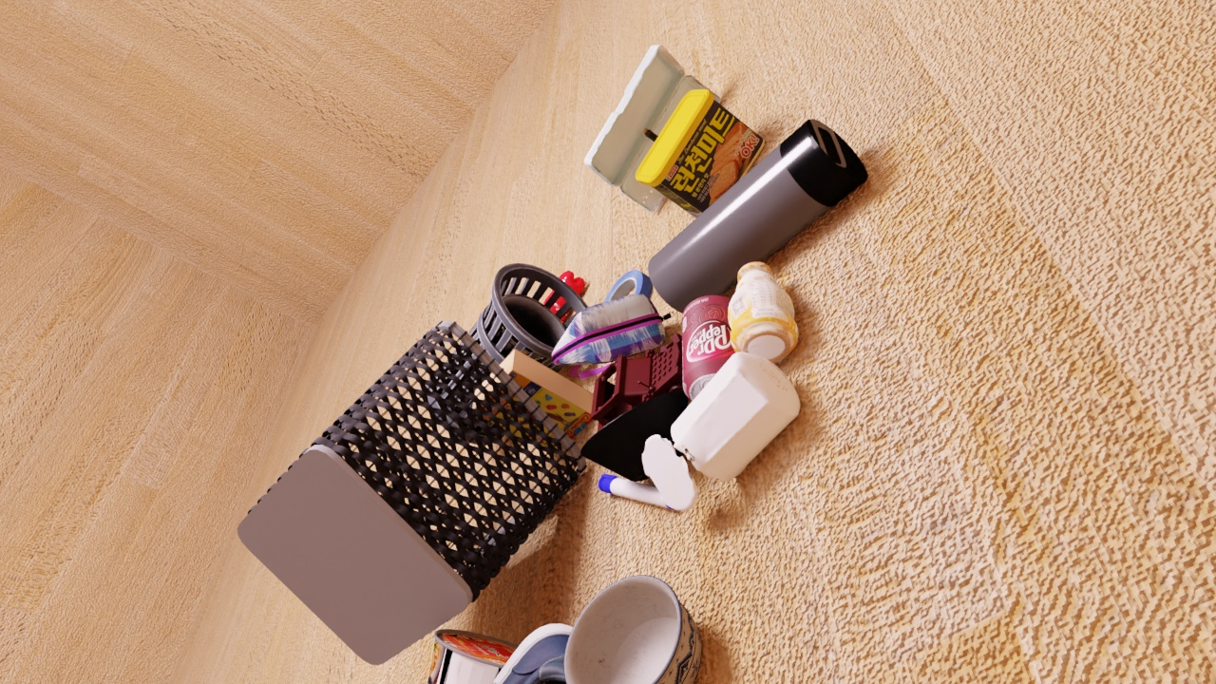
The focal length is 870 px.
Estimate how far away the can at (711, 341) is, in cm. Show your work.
Edge pixels: (692, 300), (693, 398)
True span across the line of sight ~ 9.7 cm
Span in the image = sqrt((693 - 692)**2 + (398 - 300)**2) = 98 px
Depth = focal length * true span / span in the image = 870 * 9.7 / 98 = 86.1 cm
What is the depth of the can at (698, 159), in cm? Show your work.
Edge pixels: (729, 111), (671, 200)
True span across the line of sight ~ 13.2 cm
Span in the image = sqrt((729 - 671)**2 + (200 - 111)**2) = 106 px
Depth = focal length * true span / span in the image = 870 * 13.2 / 106 = 108.3 cm
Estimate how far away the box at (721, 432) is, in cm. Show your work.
Edge pixels: (659, 492), (782, 371)
True span across the line of sight ~ 15.4 cm
Span in the image = sqrt((782 - 659)**2 + (492 - 371)**2) = 173 px
Depth = focal length * true span / span in the image = 870 * 15.4 / 173 = 77.4 cm
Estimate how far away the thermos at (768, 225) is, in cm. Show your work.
Edge pixels: (657, 293), (846, 143)
True span across the line of sight ~ 25.3 cm
Span in the image = sqrt((846 - 657)**2 + (293 - 143)**2) = 241 px
Depth = focal length * true span / span in the image = 870 * 25.3 / 241 = 91.3 cm
